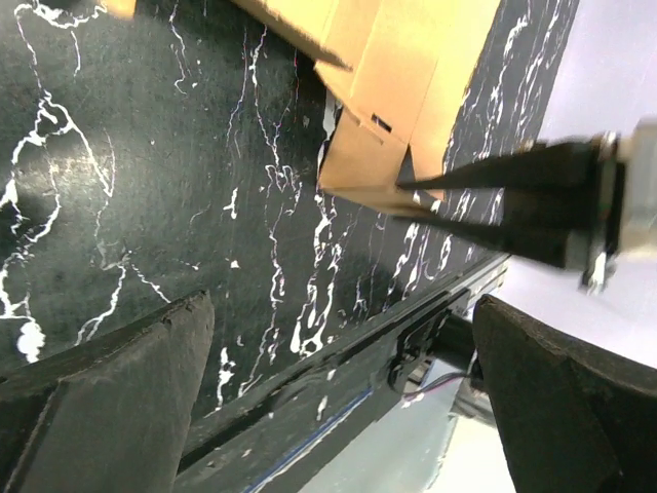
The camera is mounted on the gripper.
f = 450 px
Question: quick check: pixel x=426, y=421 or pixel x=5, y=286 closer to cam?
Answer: Pixel x=5, y=286.

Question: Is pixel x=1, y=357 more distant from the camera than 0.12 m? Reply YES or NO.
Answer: YES.

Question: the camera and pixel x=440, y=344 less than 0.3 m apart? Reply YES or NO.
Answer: NO.

